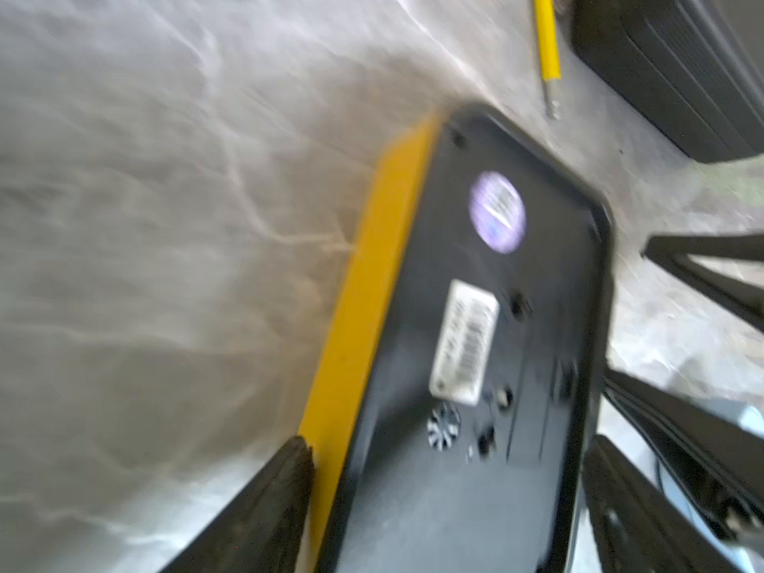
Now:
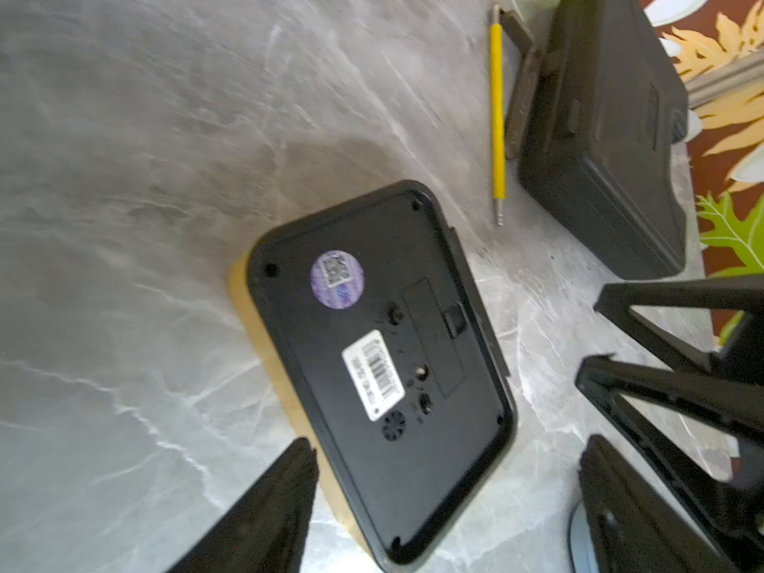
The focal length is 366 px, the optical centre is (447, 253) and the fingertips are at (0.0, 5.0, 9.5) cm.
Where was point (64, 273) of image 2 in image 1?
out of view
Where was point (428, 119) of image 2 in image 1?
out of view
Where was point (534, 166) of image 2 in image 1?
[599, 19]
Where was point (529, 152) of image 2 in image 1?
out of view
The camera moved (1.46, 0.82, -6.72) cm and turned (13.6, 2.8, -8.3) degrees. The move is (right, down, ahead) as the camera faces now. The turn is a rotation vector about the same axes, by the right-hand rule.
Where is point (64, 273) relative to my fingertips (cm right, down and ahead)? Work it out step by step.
Same point in image 1: out of view, so can't triangulate
Depth by eye ≈ 12.9 cm
Right of the camera = (x - centre x) * depth / focal length = (64 - 447) * 12.9 / 366 = -13.5 cm
Down from the camera = (y - centre y) * depth / focal length = (273 - 253) * 12.9 / 366 = 0.7 cm
Offset = (right, down, depth) - fingertips = (-13.5, 0.7, 12.9) - (0.0, 5.0, 9.5) = (-13.5, -4.3, 3.4) cm
Between the fingers? no
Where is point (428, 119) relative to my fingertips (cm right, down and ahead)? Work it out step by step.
Same point in image 1: out of view, so can't triangulate
Depth by eye ≈ 25.0 cm
Right of the camera ≈ -1.3 cm
Down from the camera ≈ -8.6 cm
Offset = (right, down, depth) - fingertips = (-1.3, -8.6, 25.0) - (0.0, 5.0, 9.5) = (-1.3, -13.6, 15.5) cm
Between the fingers? no
